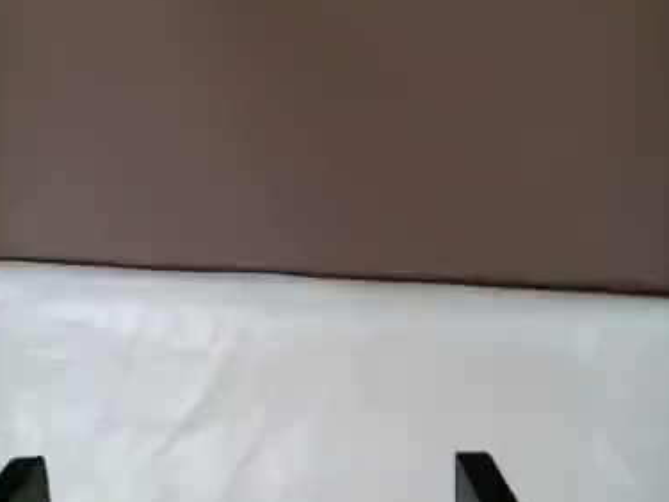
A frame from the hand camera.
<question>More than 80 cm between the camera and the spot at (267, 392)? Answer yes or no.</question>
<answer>No.</answer>
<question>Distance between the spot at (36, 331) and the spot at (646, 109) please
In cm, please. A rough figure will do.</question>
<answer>41 cm.</answer>
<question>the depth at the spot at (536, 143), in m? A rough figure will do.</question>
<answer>0.41 m.</answer>
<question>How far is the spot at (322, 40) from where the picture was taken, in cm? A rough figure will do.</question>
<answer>41 cm.</answer>
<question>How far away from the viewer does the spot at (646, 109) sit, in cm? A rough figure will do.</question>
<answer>41 cm.</answer>
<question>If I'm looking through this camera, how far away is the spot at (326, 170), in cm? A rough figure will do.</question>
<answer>43 cm.</answer>
